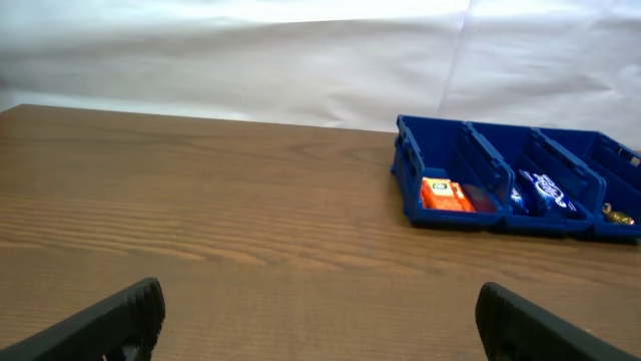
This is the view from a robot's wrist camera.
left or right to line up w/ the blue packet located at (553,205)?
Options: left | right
right
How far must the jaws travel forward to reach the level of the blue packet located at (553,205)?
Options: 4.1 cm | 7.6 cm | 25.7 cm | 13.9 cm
25.7 cm
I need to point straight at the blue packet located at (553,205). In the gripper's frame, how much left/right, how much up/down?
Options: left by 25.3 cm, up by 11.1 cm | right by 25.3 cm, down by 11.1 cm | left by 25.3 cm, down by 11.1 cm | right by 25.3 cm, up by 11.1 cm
right by 25.3 cm, down by 11.1 cm
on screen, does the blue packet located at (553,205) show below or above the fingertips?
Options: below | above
above
